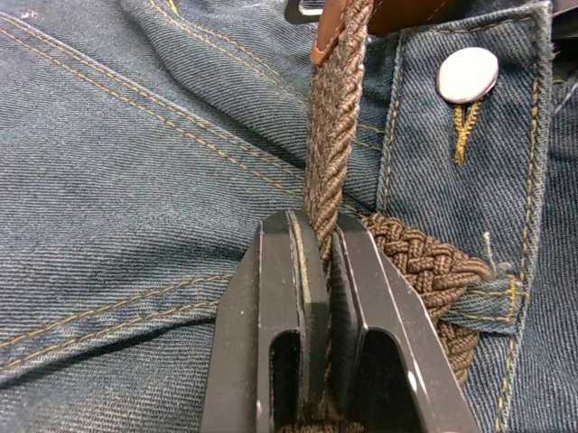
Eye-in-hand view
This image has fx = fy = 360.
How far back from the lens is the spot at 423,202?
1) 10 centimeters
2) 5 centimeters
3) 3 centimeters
1

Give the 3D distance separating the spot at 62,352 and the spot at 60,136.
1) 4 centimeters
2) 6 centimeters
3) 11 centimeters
2

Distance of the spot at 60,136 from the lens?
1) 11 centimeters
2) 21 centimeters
1

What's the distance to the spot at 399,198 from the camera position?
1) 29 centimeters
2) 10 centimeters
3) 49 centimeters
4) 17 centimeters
2

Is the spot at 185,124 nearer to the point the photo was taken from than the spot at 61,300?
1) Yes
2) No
2

